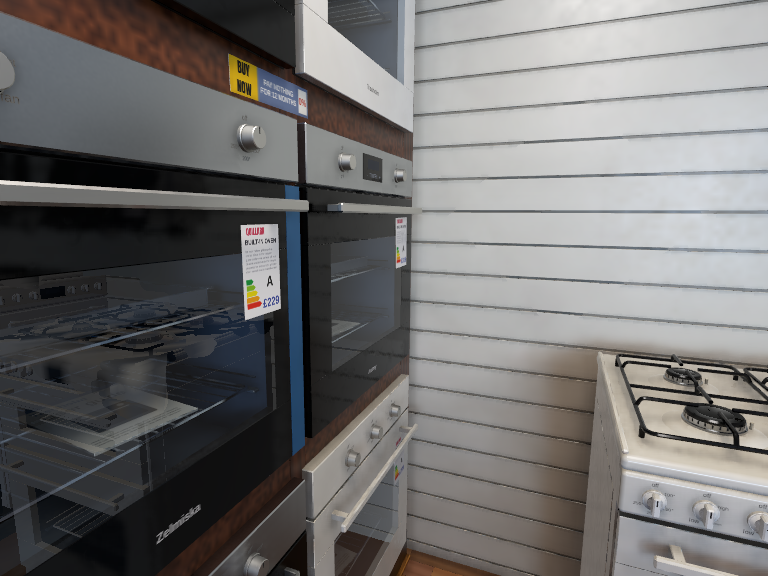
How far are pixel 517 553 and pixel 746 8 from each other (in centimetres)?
168.6

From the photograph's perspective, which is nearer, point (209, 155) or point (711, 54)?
point (209, 155)

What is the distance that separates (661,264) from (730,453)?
635 millimetres

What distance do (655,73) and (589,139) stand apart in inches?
8.46

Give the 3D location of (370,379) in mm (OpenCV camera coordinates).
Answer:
(-34, 232, 1132)

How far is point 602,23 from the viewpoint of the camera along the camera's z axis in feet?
3.940

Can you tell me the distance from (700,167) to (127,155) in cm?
130.7

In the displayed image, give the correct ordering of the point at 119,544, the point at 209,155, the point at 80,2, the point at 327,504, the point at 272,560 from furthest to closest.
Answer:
the point at 327,504 → the point at 272,560 → the point at 209,155 → the point at 119,544 → the point at 80,2

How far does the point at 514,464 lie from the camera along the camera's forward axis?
1.465 m

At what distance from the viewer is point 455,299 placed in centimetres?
145.8

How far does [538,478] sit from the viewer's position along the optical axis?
4.730ft

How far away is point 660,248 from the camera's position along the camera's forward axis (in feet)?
4.024

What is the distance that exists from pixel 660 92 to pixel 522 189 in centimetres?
41.4

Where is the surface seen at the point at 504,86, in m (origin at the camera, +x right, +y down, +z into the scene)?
(0.354, -0.592, 1.310)

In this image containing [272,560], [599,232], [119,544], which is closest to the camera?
[119,544]

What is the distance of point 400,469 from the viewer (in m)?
1.409

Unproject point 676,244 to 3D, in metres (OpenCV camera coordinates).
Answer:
(0.791, -0.118, 1.207)

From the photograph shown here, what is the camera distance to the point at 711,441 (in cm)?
71.1

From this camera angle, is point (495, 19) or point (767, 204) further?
point (495, 19)

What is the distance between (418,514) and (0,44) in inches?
66.35

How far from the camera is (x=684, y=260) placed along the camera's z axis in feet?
3.955

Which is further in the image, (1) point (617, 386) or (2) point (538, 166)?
(2) point (538, 166)

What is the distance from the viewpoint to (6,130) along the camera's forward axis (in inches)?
14.45
